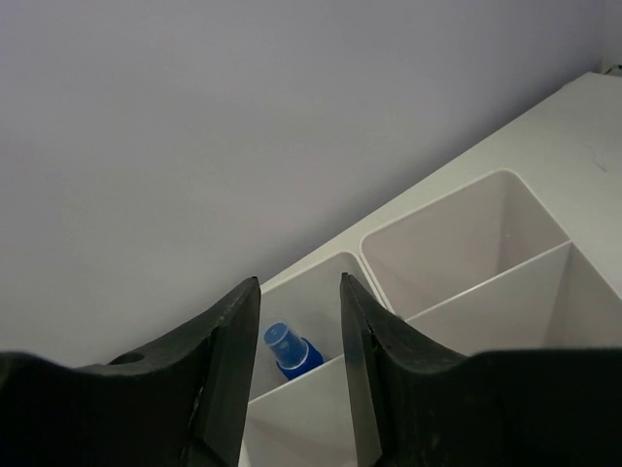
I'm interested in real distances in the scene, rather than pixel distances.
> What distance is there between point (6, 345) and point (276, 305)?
34.6 centimetres
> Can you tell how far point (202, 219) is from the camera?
39.3 centimetres
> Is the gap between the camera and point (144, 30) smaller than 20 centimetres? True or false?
False
